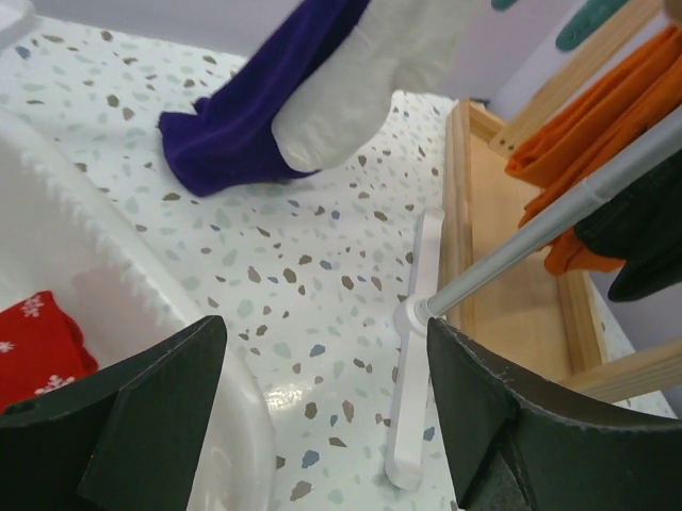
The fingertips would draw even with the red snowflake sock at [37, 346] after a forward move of 2.6 in.
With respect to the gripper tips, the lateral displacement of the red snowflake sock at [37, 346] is 8.1 in left.
